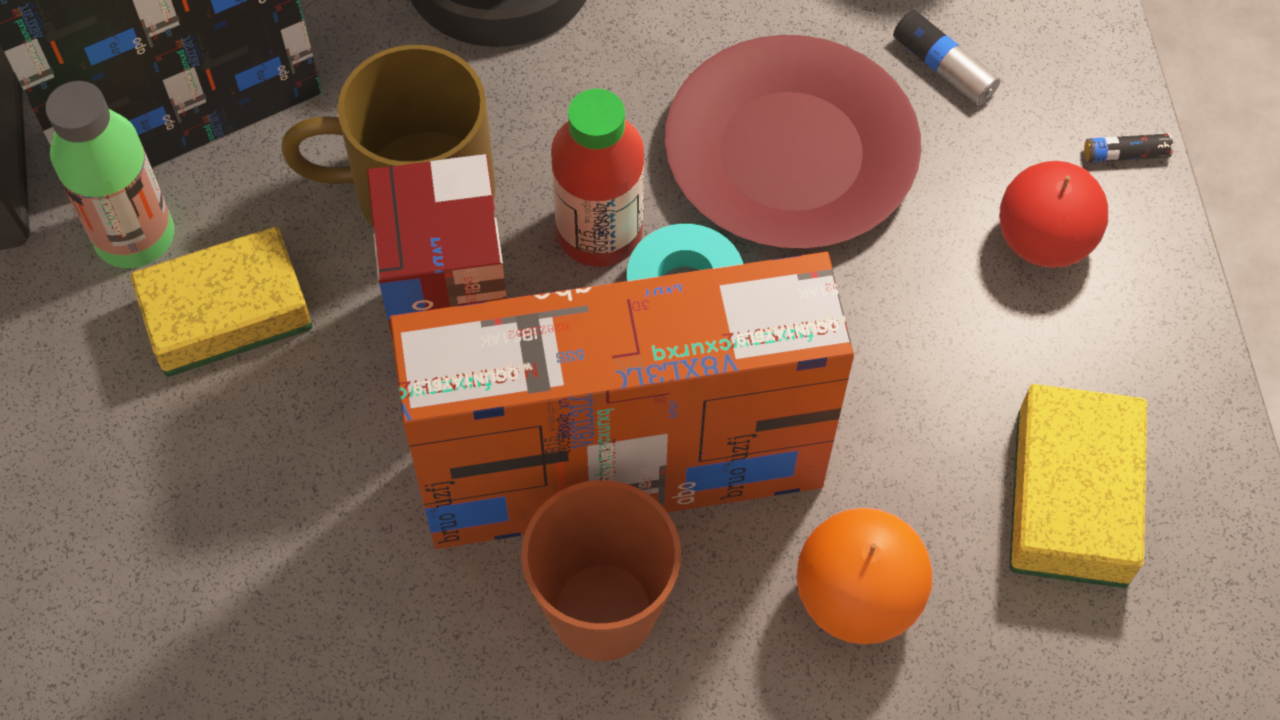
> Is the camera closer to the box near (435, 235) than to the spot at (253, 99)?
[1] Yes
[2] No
1
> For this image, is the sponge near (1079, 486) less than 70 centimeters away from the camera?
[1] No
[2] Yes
1
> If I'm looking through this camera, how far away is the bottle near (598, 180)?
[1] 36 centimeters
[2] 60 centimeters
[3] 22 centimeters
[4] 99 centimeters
4
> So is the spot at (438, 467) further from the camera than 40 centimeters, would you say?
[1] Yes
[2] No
1
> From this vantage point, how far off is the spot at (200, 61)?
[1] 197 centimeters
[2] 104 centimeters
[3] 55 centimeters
2
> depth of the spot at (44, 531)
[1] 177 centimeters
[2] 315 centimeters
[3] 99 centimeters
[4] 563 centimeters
3
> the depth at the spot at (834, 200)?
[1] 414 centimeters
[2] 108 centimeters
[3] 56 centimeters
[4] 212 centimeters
2
